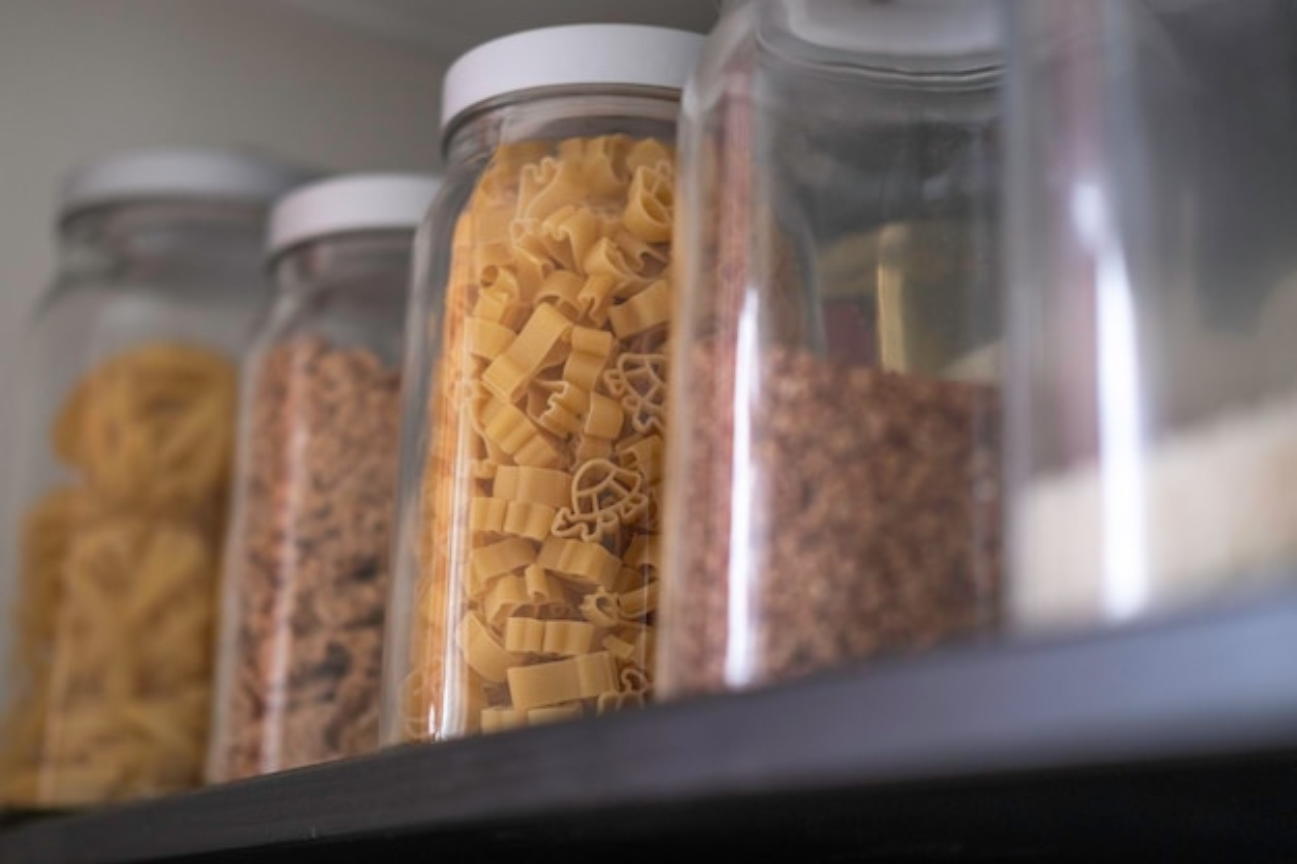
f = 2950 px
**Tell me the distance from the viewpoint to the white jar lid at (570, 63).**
102.8 cm

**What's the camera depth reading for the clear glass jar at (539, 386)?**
97.5 cm

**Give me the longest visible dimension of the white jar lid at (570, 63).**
9.0 cm

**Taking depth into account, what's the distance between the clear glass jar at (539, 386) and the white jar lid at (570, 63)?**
12.5 cm

